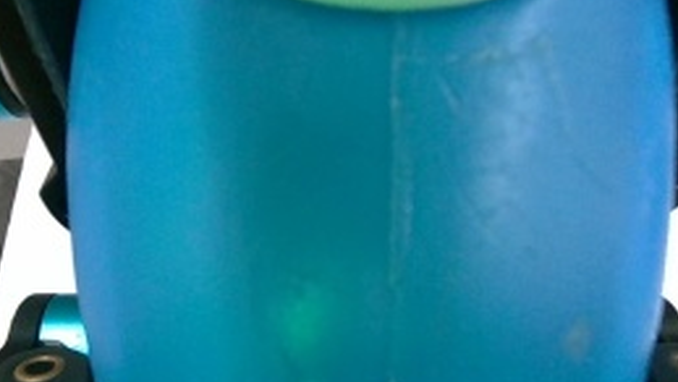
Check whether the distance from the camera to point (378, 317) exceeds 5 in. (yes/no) no
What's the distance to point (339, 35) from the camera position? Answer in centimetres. About 5.0 cm.
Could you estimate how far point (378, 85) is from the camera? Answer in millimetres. Around 51 mm.
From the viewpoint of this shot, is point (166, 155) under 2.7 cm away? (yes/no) no
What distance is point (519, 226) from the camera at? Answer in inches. 2.2 in.
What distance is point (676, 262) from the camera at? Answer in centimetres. Depth: 33.4 cm.
